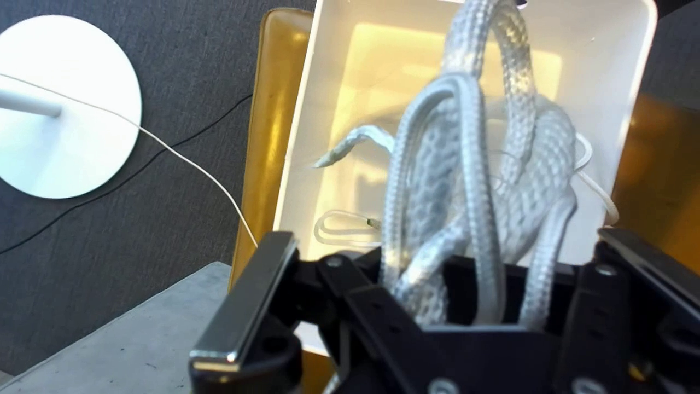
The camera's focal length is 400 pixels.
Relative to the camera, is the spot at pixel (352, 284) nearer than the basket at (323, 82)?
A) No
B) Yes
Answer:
B
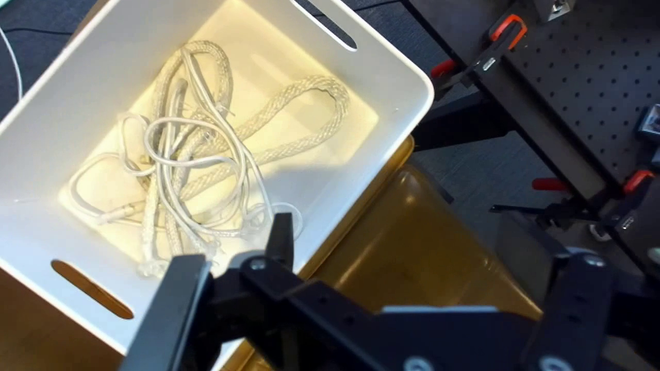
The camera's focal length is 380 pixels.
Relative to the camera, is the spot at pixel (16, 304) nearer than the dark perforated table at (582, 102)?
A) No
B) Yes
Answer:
B
